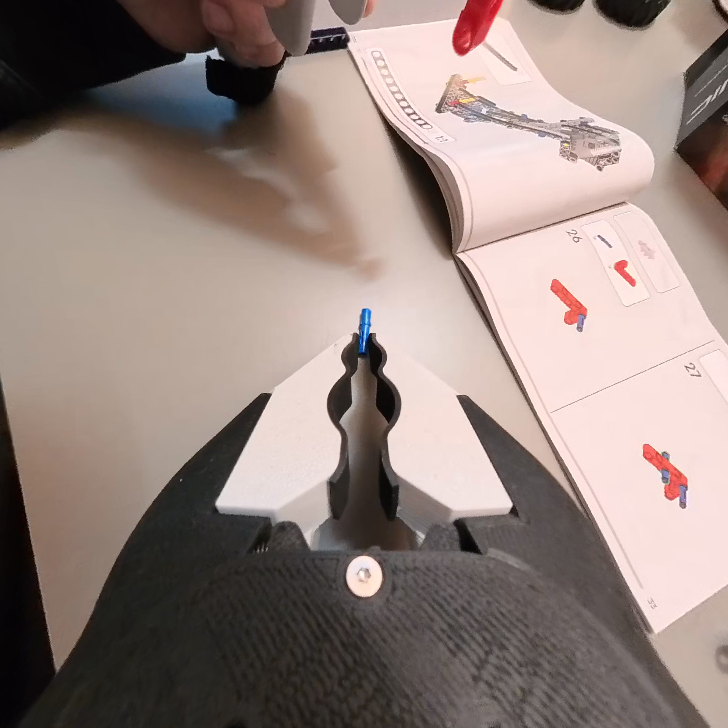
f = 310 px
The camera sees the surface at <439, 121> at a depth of 7.5 inches.
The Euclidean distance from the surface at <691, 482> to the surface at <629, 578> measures 2.3 inches.
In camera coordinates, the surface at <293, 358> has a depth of 5.9 inches.
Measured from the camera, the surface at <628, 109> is 8.8 inches away.
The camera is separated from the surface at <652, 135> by 8.6 inches.
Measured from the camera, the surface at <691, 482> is 5.9 inches away.
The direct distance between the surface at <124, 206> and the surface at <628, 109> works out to 13.5 inches.
